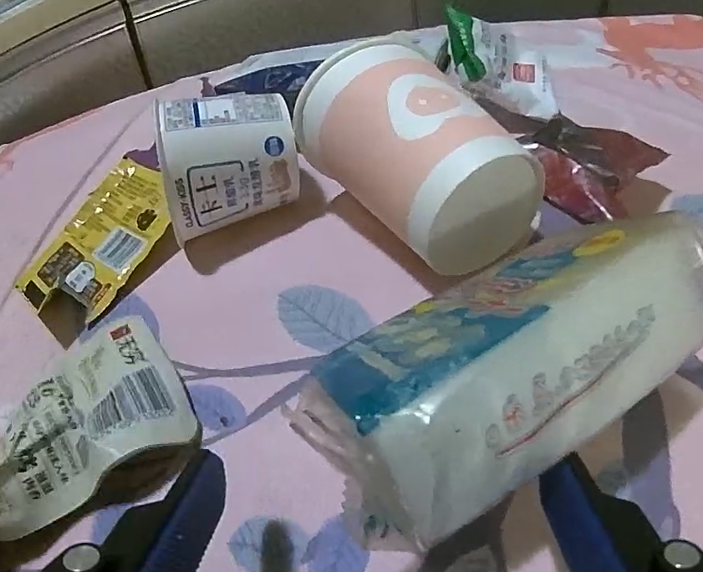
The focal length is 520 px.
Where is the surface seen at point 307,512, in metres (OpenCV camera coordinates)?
(-0.013, 0.065, 0.139)

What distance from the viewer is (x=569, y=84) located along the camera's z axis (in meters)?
0.295

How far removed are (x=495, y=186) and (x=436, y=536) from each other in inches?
4.39

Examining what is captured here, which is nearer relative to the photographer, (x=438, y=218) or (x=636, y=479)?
(x=636, y=479)

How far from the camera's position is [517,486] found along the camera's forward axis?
94 mm

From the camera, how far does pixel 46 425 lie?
5.99 inches

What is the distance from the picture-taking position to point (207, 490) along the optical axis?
0.103 metres

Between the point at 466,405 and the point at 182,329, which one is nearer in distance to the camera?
the point at 466,405

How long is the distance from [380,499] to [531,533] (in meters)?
0.059

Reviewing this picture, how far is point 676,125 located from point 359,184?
0.206m

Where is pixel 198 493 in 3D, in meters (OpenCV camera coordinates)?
(-0.033, 0.043, 0.098)

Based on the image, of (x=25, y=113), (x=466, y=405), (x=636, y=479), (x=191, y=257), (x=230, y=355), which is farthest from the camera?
(x=25, y=113)

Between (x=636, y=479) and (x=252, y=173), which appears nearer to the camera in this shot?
(x=636, y=479)

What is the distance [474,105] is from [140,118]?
31.2 centimetres

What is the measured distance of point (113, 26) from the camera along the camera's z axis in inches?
21.08

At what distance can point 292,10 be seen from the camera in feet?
1.995

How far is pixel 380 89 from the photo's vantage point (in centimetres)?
18.0

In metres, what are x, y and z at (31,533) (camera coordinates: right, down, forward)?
(-0.118, 0.086, 0.144)

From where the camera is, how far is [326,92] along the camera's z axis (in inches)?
7.44

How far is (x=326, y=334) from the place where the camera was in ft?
0.598

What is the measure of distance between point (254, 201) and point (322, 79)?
2.35 inches

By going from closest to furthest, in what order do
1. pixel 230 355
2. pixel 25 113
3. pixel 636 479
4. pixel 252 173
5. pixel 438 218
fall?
pixel 636 479 → pixel 438 218 → pixel 230 355 → pixel 252 173 → pixel 25 113

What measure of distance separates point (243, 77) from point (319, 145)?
97 mm
